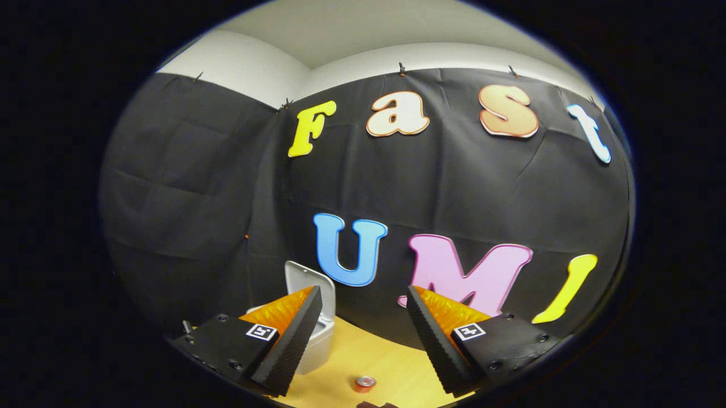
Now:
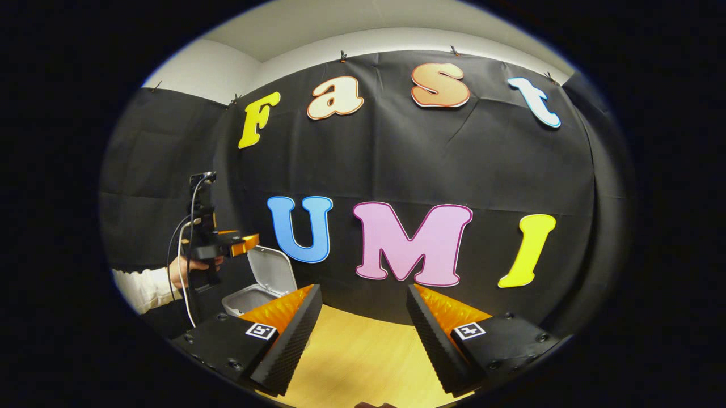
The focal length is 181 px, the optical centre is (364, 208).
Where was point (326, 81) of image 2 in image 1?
[386, 95]
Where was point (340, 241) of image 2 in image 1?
[389, 269]
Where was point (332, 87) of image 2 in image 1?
[394, 102]
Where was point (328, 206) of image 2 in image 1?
[382, 233]
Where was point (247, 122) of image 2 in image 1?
[299, 130]
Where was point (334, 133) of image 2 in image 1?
[396, 154]
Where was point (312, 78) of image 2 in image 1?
[370, 90]
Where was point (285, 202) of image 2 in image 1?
[334, 220]
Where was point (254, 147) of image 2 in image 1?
[305, 157]
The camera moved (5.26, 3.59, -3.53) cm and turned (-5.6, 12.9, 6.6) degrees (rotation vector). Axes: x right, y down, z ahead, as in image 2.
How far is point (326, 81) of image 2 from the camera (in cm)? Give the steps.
Match in image 1: (386, 95)
Lens distortion: too large to triangulate
Depth ≈ 49.1 cm
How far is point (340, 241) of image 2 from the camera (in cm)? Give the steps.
Match in image 1: (389, 269)
Lens distortion: too large to triangulate
Depth ≈ 57.0 cm
